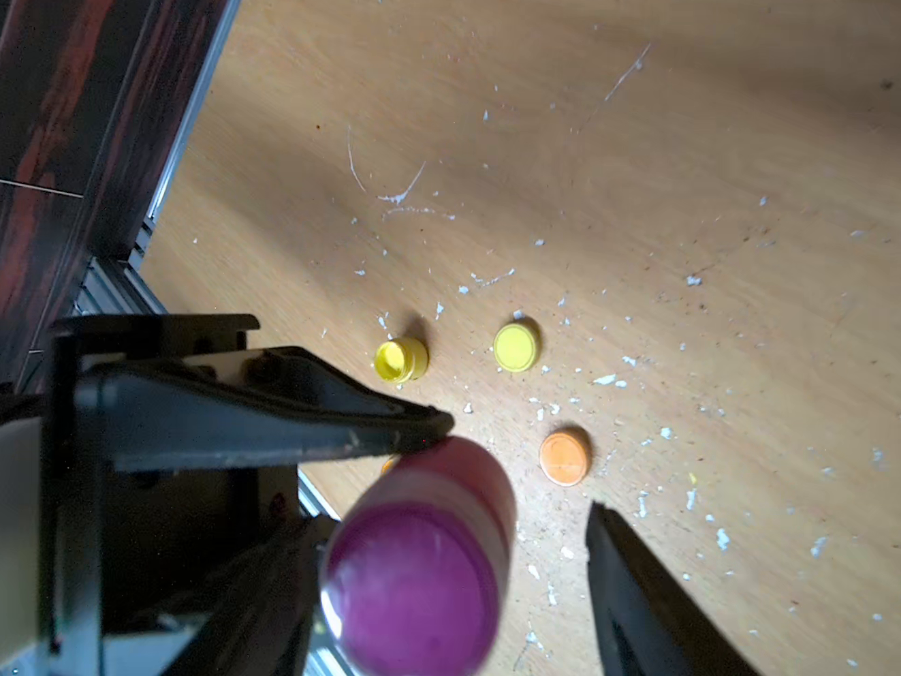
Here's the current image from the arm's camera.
### Right or left: which way to slide the gripper toward the yellow cap?
Right.

### How far in front of the end effector tip, along its axis, is the yellow cap? Roughly is fine.
210mm.

### Say how far the tool tip is from the paint jar. Roughly is fine.
20mm.

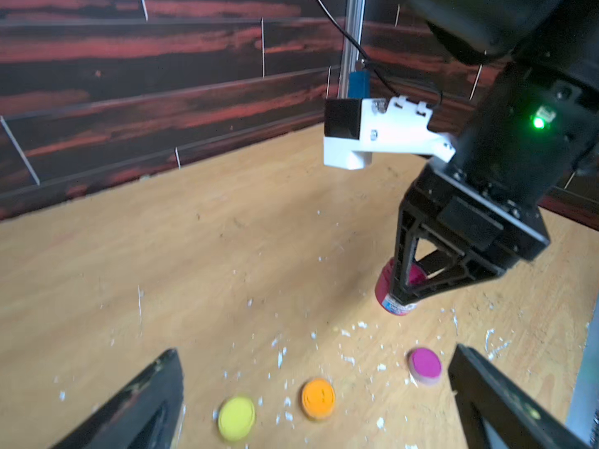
### Right or left: which way to slide the gripper toward the yellow lid at x=236, y=417?
Left.

### How far in front of the end effector tip, along its axis, is the orange lid at x=317, y=398? Roughly is fine.
97mm.

